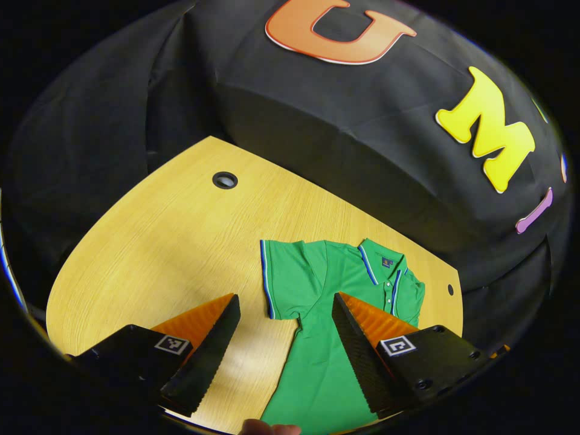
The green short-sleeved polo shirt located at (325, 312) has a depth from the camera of 26.6 cm.
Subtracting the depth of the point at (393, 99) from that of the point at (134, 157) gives 14.6 cm.
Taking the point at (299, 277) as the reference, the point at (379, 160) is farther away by 8.4 cm.
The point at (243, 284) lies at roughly 25.0 cm from the camera.
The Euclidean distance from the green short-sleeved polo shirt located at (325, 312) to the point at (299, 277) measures 7.8 cm.
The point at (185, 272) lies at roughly 22.4 cm from the camera.
